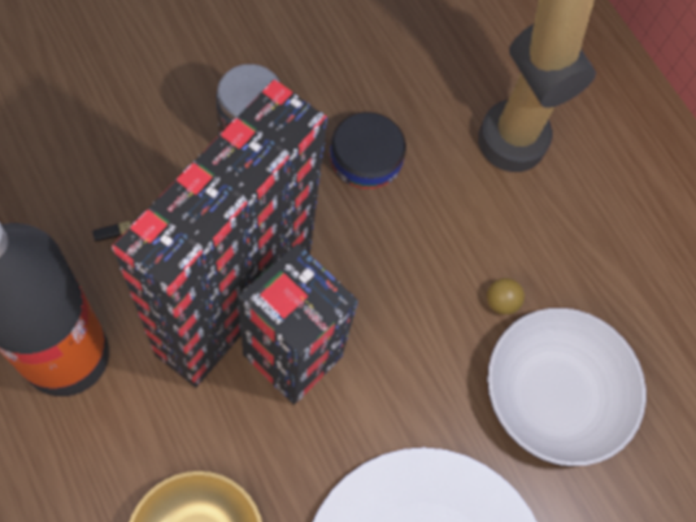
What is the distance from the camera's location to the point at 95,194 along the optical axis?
3.357 ft

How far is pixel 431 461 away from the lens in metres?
0.931

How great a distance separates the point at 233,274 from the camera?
798 mm

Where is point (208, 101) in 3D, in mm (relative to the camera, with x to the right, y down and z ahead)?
(-161, -185, 1078)

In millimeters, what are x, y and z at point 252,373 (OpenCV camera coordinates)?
(-98, 116, 964)

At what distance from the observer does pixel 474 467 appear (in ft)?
3.053

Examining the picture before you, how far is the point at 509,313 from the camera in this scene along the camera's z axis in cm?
98.8

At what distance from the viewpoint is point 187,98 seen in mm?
1077

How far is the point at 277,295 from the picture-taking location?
2.631 ft

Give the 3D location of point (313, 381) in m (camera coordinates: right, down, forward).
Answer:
(-0.035, 0.121, 0.938)

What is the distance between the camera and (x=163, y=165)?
3.423 ft

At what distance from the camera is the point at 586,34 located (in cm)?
115.9
